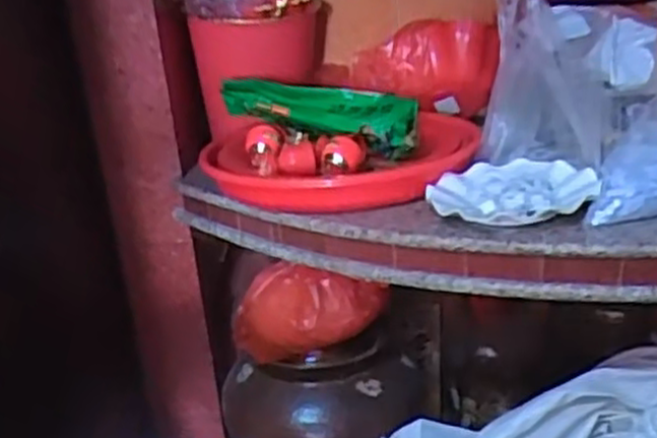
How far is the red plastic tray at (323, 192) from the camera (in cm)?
103.4
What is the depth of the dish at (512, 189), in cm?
89.2
